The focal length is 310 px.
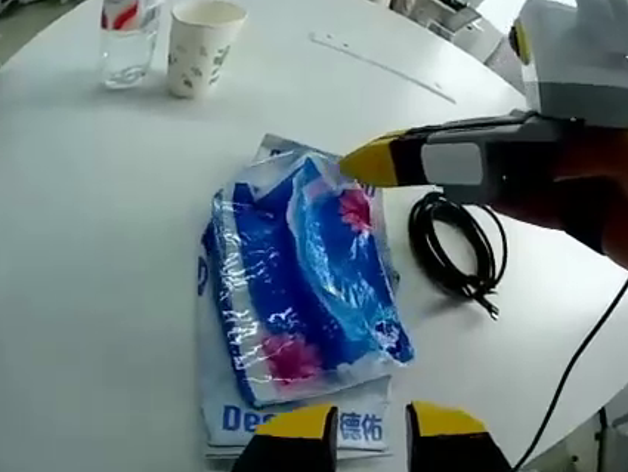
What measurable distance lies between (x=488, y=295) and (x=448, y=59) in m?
0.724

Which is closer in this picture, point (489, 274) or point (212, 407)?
point (212, 407)

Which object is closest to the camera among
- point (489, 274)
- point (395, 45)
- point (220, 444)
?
point (220, 444)

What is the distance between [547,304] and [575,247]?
245 millimetres

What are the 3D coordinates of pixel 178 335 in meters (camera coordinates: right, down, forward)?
(-0.077, 0.051, 0.155)

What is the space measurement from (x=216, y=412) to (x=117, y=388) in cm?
5.8

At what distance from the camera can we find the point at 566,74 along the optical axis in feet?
0.274

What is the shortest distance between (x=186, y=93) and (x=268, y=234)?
173 mm

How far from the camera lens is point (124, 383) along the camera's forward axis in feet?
0.425

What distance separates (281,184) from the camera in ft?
0.623

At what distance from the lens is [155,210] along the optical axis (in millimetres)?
189

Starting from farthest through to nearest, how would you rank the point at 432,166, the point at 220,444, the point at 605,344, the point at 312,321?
the point at 605,344 > the point at 312,321 > the point at 432,166 > the point at 220,444

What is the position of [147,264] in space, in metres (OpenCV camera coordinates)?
(-0.102, 0.014, 0.169)

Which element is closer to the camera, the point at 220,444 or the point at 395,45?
the point at 220,444

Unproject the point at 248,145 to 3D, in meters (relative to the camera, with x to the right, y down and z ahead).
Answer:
(-0.056, -0.075, 0.249)

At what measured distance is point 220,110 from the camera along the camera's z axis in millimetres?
261

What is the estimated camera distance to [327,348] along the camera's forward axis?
15.5cm

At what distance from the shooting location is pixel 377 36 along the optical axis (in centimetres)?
55.8

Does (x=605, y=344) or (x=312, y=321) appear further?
(x=605, y=344)

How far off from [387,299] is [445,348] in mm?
69

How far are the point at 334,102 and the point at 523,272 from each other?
0.972 ft

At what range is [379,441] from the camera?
0.144 metres

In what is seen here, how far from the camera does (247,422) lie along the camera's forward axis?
0.127m
